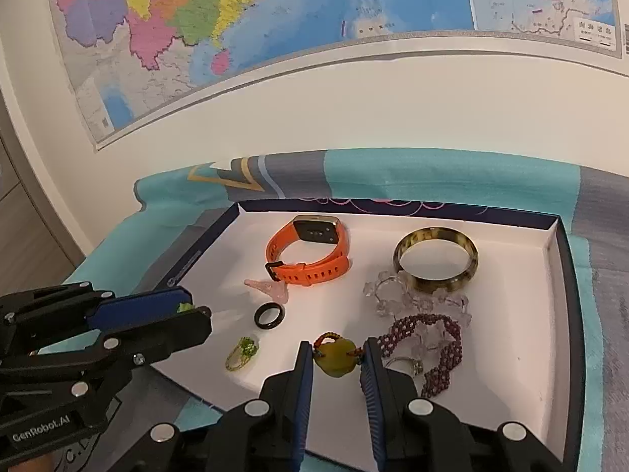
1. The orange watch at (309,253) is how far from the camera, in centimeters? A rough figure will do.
Around 26 cm.
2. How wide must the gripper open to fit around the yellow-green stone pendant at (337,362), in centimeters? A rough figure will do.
Probably around 2 cm.
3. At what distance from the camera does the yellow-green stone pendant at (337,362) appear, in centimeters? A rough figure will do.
I'd estimate 12 cm.
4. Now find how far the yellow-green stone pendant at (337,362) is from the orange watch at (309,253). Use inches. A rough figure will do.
6 in
